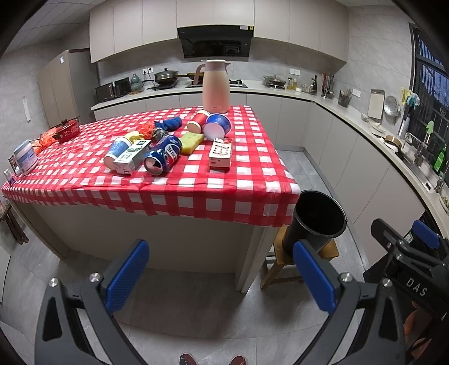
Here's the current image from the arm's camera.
(1) Moving straight from the camera at a steady speed, which of the pink thermos jug or the blue paper cup near (116, 150) would be reached later? Format: JSON
Solution: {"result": "the pink thermos jug"}
(2) After spinning the image a full circle, would the black bucket near (318, 222) lie left or right of centre? Format: JSON
Solution: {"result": "right"}
